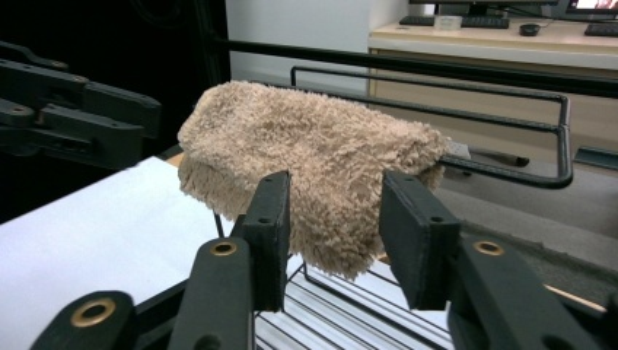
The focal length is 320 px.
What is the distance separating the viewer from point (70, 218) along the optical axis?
52.2 cm

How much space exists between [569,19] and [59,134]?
5.744ft

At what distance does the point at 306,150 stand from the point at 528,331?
99 millimetres

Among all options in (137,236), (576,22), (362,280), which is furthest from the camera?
(576,22)

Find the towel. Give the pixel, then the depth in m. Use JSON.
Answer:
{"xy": [306, 146], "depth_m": 0.133}

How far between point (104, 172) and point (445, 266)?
1.793 meters

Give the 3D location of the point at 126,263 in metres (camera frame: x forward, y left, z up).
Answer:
(0.434, 0.251, -0.122)

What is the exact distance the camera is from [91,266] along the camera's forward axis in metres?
0.431

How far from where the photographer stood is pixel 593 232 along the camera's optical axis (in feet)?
4.294

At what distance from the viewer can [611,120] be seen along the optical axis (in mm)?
1021

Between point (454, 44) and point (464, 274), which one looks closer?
point (464, 274)

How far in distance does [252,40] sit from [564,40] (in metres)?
1.330

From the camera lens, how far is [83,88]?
0.182 meters

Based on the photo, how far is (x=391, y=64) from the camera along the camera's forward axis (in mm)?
1008

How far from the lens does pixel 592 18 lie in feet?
4.003

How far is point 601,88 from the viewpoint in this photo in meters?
0.741

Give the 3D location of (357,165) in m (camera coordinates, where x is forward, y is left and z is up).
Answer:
(0.121, -0.019, 0.003)

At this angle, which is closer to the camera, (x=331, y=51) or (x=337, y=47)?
(x=331, y=51)
